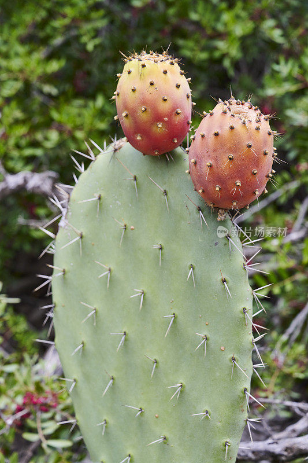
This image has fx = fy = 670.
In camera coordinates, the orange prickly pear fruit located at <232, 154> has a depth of 43.8 centimetres.
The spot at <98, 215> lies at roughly 52.7 centimetres from the camera.
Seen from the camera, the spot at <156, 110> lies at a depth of 46.2 centimetres.
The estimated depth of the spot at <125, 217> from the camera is 51.4 centimetres.
